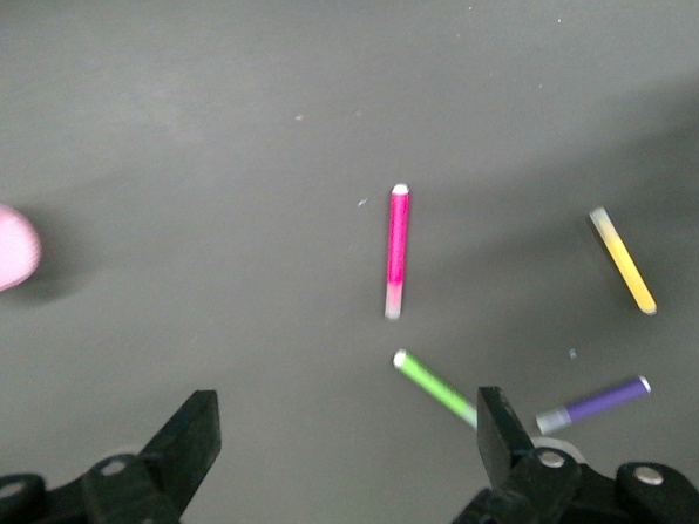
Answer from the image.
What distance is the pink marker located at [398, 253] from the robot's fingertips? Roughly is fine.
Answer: 0.29 meters
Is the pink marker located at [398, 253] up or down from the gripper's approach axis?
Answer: up
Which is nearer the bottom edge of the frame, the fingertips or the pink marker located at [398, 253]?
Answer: the fingertips
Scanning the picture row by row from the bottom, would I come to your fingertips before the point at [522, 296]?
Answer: yes
